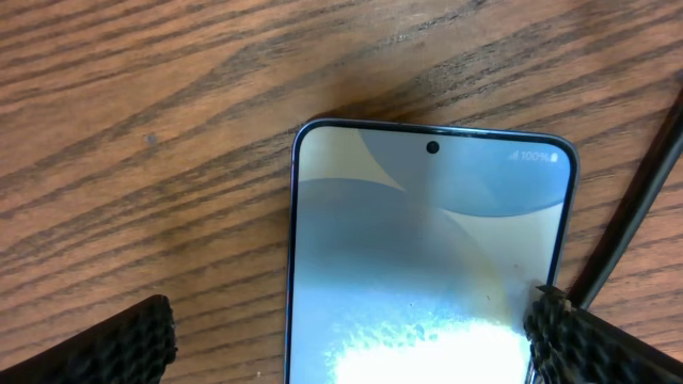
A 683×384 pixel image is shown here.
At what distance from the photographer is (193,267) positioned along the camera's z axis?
0.381ft

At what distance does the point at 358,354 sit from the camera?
0.110m

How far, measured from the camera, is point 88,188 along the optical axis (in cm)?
11.3

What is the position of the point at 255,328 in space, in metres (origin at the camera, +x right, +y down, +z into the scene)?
(-0.030, 0.047, 0.119)

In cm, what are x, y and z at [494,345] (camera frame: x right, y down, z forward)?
(4.5, 4.6, 10.3)

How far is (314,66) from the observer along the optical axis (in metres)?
0.097

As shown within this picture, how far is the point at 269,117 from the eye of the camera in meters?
0.102

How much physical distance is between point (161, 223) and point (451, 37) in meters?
0.105

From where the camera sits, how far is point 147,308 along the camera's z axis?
8.5cm

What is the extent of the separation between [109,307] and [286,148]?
0.291ft

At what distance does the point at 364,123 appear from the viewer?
0.098 meters

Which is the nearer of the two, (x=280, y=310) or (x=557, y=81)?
(x=557, y=81)

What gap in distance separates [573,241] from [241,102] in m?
0.107

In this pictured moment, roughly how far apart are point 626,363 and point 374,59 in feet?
0.286

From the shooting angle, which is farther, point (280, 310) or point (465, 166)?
point (280, 310)

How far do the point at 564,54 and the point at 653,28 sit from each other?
2.2 cm

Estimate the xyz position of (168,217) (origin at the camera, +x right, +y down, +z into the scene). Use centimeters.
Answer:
(-5.7, 0.8, 11.2)

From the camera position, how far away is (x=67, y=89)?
0.346 feet

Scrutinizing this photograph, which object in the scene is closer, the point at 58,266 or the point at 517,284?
the point at 517,284

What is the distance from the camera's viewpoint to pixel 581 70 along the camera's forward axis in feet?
0.299

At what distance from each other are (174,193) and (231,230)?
21 mm
